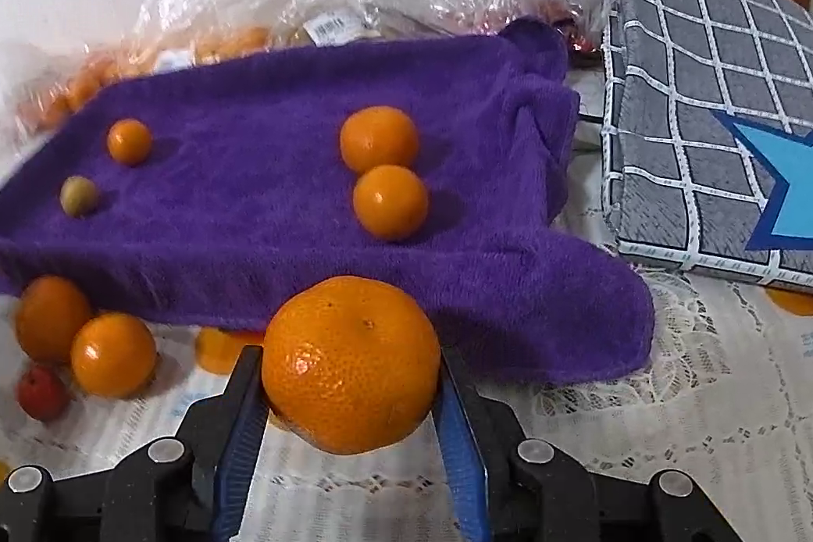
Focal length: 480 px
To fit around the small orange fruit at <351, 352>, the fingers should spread 1.6in.
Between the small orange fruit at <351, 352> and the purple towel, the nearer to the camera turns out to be the small orange fruit.
